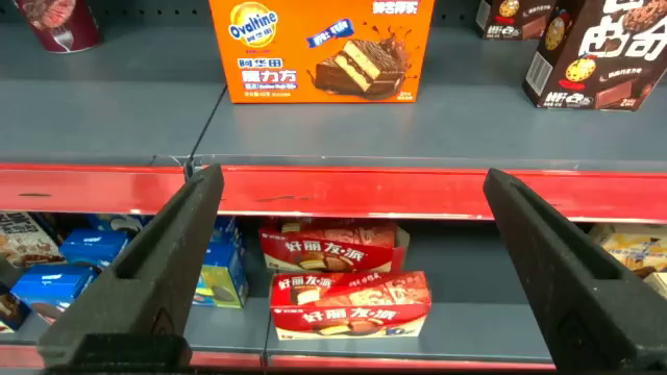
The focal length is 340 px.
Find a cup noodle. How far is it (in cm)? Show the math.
Location: (362, 305)
Edge pixels: (271, 307), (431, 303)
Size in pixels = √((431 - 271)² + (307 - 303)²) = 160 px
True size ≈ 23.3 cm
Depth = focal length · true size / size in pixels = 340 · 23.3 / 160 = 49.5 cm
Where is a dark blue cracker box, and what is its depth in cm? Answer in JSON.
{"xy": [49, 286], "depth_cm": 49.5}
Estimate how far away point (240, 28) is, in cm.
27.7
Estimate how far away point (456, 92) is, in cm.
33.6
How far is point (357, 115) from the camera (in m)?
0.31
